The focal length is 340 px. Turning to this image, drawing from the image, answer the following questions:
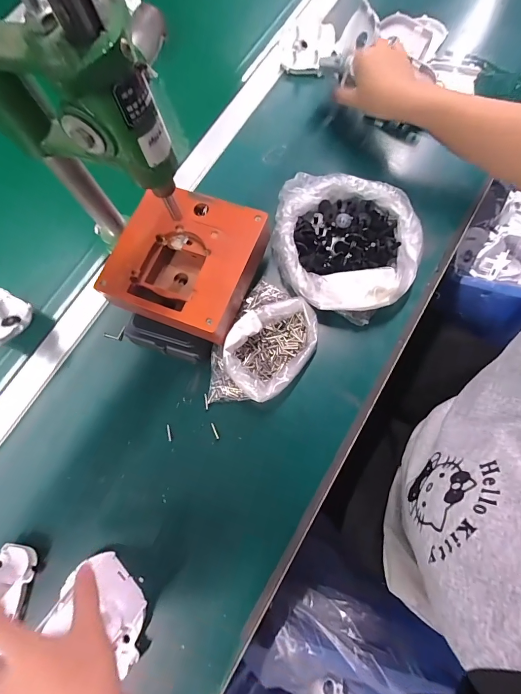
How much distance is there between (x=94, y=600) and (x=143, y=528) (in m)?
0.087

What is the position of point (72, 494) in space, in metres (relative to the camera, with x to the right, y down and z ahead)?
(-0.209, 0.165, 0.383)

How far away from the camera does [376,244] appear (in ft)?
1.366

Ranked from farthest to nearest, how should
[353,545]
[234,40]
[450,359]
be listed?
[234,40]
[450,359]
[353,545]

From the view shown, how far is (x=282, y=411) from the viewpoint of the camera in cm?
38.9

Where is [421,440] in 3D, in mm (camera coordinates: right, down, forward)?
(173, 101, 371)

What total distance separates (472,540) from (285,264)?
0.312m

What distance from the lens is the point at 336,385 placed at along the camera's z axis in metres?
0.390

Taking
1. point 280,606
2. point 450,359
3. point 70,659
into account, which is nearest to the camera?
point 70,659

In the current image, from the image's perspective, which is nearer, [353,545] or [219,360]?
[219,360]

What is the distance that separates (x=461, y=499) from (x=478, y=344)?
428 mm

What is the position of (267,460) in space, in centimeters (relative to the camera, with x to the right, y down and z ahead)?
(0.8, 12.6, 38.1)

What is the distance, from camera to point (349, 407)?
380mm

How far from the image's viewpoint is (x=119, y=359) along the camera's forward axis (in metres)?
0.425

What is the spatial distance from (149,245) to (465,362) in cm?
54.6

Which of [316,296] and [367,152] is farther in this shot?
[367,152]

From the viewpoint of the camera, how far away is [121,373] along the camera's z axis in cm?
42.1

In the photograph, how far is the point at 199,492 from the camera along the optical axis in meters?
0.375

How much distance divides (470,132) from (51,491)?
61.7 cm

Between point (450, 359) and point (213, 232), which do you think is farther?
point (450, 359)

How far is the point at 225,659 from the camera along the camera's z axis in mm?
328

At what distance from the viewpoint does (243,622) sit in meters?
0.339

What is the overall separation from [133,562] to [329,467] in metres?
0.226
